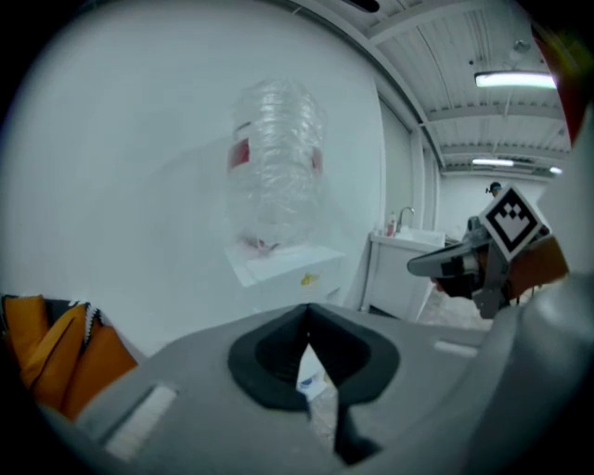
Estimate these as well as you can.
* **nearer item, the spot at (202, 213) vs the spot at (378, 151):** spot at (202, 213)
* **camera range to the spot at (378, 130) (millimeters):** 1059
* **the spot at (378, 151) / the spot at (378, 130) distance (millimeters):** 247
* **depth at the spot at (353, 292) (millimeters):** 1097
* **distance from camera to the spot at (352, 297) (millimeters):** 1103
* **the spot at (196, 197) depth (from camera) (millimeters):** 444
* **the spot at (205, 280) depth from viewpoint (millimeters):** 499
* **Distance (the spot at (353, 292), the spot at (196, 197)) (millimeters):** 1231
